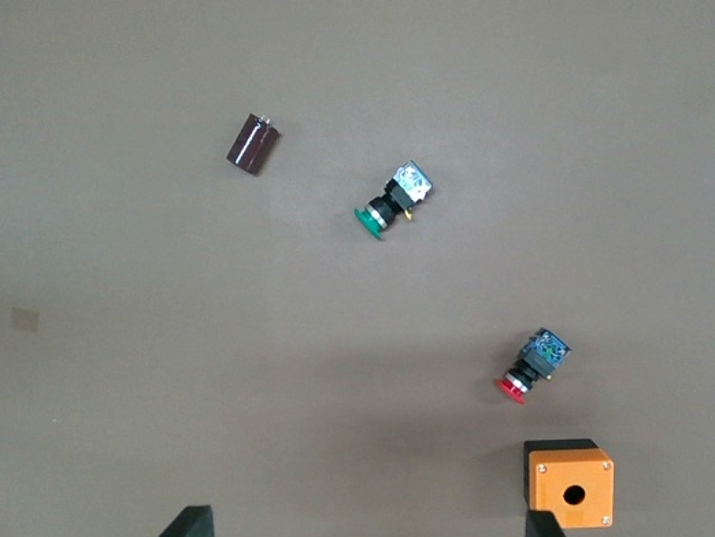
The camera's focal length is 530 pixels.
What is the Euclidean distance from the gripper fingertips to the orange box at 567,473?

0.406 meters.

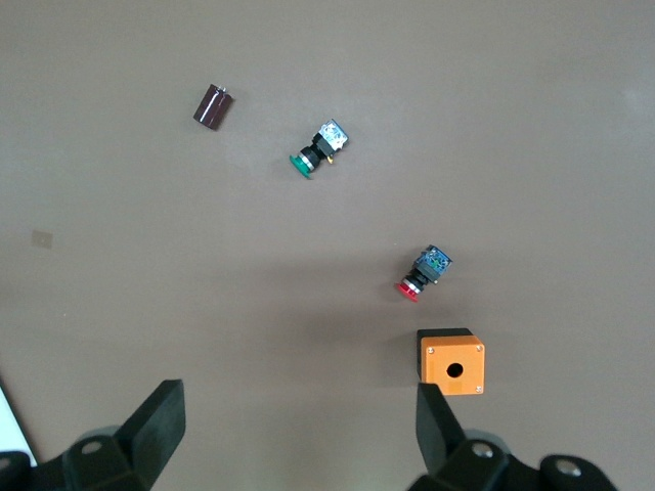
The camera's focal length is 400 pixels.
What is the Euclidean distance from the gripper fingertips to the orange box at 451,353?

0.404 meters.

